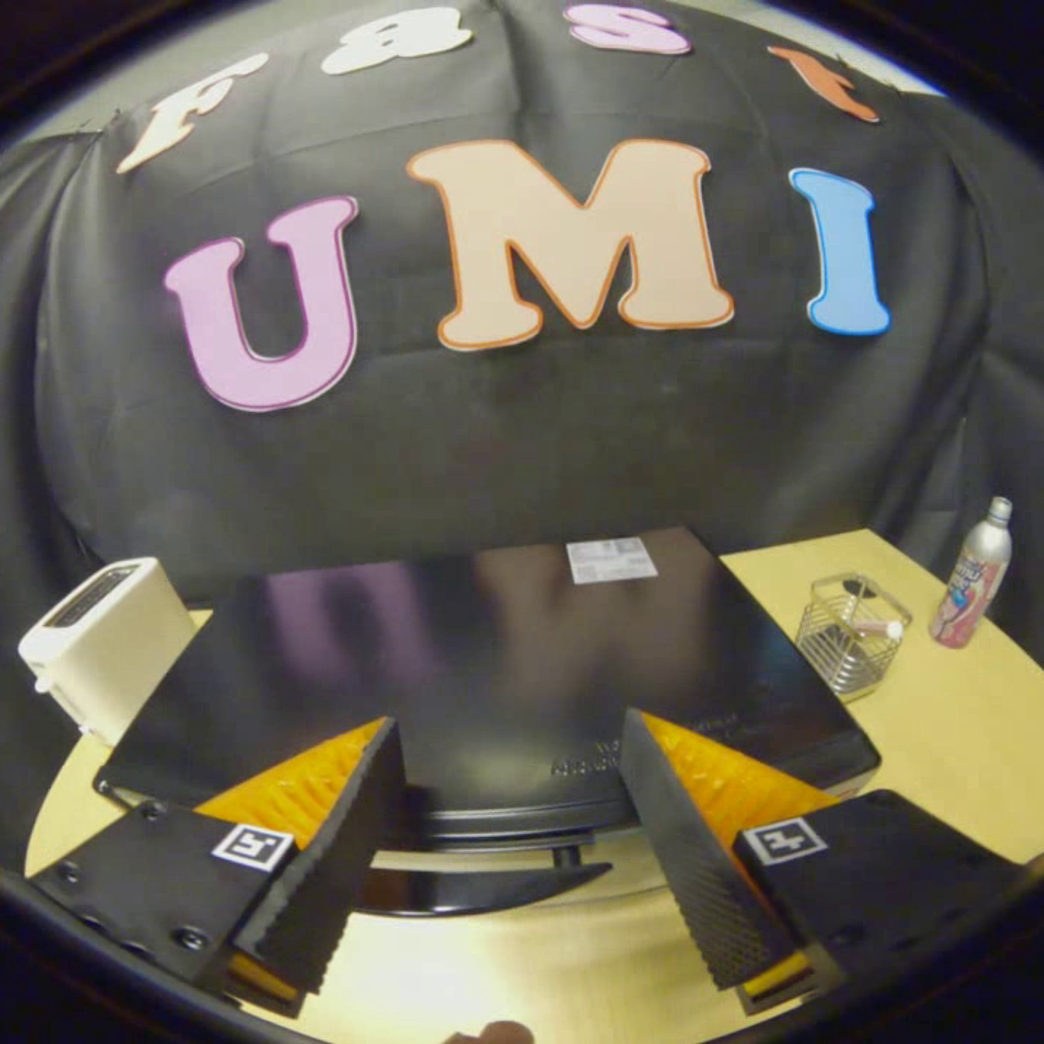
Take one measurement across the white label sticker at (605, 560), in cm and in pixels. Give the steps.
Physical size: about 4.7 cm
Endpoints: (568, 564), (649, 557)
Size in the image = sqrt((649 - 568)^2 + (564 - 557)^2) = 81 px
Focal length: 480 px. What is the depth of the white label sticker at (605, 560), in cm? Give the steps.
Distance = focal length * physical size / size in the image = 480 * 4.7 / 81 = 27.9 cm
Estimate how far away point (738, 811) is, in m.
0.080
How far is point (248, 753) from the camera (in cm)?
15.1
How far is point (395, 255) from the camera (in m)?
0.427
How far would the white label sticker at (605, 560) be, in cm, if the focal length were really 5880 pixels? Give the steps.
Distance = focal length * physical size / size in the image = 5880 * 4.7 / 81 = 341.2 cm
